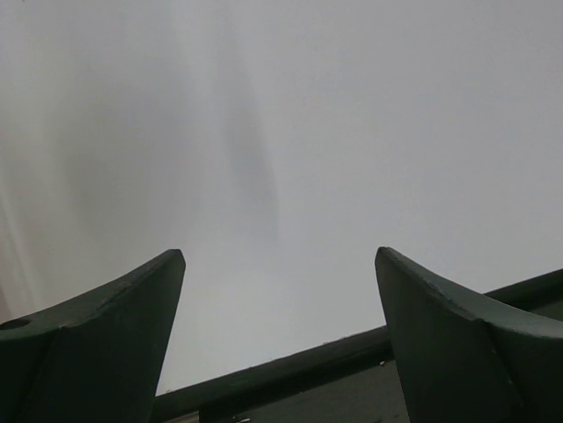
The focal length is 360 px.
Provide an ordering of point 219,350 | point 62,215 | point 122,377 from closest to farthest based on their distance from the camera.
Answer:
point 122,377 → point 62,215 → point 219,350

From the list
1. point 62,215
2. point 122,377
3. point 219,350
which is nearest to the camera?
point 122,377

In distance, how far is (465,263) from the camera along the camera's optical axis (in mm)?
355

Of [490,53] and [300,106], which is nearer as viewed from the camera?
[300,106]

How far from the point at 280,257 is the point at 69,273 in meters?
0.160

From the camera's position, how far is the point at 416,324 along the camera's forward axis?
4.18 inches

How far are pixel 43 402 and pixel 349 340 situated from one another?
0.301 metres

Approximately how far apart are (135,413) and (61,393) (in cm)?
4.0

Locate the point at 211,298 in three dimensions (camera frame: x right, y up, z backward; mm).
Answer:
(-57, -70, -293)

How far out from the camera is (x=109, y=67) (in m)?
0.250

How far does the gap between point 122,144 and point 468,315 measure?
24.9cm

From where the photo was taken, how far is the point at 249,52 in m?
0.273

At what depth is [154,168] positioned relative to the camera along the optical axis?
267mm

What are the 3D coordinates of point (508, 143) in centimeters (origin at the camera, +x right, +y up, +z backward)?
(21.9, 6.6, -34.7)

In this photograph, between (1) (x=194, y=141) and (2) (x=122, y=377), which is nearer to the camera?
(2) (x=122, y=377)

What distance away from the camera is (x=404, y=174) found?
322 mm

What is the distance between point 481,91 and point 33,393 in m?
0.379

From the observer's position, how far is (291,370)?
1.066 feet

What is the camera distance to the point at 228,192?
28.4 centimetres

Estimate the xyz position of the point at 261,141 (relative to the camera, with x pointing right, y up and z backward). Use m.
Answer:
(-0.016, 0.056, -0.285)

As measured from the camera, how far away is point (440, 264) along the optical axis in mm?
347

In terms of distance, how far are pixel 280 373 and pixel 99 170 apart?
0.745 ft
